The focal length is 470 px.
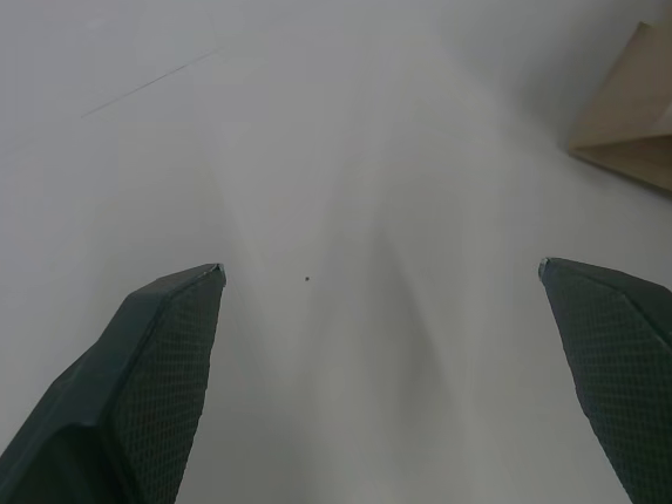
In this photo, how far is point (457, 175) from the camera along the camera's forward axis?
7.16 inches

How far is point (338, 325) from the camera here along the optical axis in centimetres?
16.1

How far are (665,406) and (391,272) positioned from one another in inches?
4.28

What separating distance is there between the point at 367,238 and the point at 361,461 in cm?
7.8

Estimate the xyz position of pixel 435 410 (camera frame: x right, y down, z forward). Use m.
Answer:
(0.031, 0.049, 0.142)

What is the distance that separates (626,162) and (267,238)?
138 millimetres

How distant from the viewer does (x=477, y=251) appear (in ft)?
0.540

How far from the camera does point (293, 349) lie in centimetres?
15.9

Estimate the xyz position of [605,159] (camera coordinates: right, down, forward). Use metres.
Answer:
(0.102, -0.035, 0.171)

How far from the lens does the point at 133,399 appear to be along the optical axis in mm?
60

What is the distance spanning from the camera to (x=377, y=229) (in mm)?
176

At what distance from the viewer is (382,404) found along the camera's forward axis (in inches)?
5.73

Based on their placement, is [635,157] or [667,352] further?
[635,157]

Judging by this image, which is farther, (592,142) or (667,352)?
(592,142)

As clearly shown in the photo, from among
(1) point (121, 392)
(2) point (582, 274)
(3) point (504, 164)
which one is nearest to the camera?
(1) point (121, 392)

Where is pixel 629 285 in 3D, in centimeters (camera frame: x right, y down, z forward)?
(4.8, 0.6, 7.5)

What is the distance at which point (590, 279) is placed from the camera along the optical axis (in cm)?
8.1

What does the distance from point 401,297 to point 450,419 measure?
44mm

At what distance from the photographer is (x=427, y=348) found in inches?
5.98

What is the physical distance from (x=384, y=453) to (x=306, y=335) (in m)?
0.046

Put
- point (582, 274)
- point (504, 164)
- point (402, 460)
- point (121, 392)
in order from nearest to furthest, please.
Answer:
point (121, 392), point (582, 274), point (402, 460), point (504, 164)

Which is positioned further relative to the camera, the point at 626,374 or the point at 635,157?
the point at 635,157

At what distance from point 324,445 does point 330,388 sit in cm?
1.8
